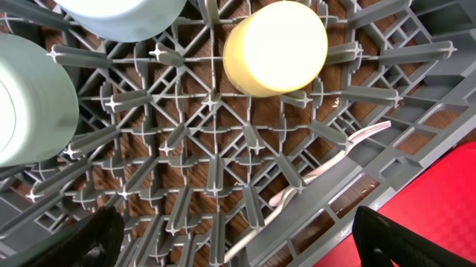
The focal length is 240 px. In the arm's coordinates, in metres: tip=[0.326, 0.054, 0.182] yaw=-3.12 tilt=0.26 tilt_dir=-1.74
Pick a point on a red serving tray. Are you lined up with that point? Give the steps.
Red serving tray: at (432, 208)
Going straight down, the gripper lands at: (228, 131)
Gap right in the image: about 0.269 m
Gap up in the image: about -0.106 m
Image right, in the arm's axes = (cos(yaw), sin(yaw)) = (cos(-3.12), sin(-3.12)) = (-1.000, -0.022)
Image up, in the arm's axes = (-sin(yaw), cos(yaw)) = (0.022, -1.000)
Move = gap right * image right + gap up * image up = 0.269 * (-1.000, -0.022) + (-0.106) * (0.022, -1.000) = (-0.271, 0.100) m
Goal = tip + move = (0.326, 0.054) + (-0.271, 0.100) = (0.055, 0.154) m
Distance to move = sqrt((-0.271)^2 + 0.100^2) = 0.289 m
Lined up (within 0.02 m)? 0.289 >= 0.02, so no
